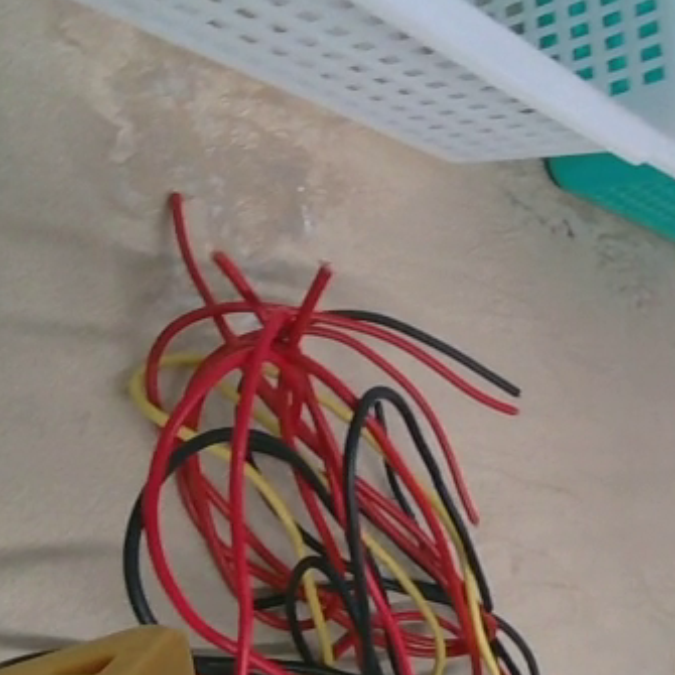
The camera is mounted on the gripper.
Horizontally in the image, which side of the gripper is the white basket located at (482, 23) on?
right

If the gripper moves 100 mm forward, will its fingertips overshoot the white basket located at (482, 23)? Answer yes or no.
No

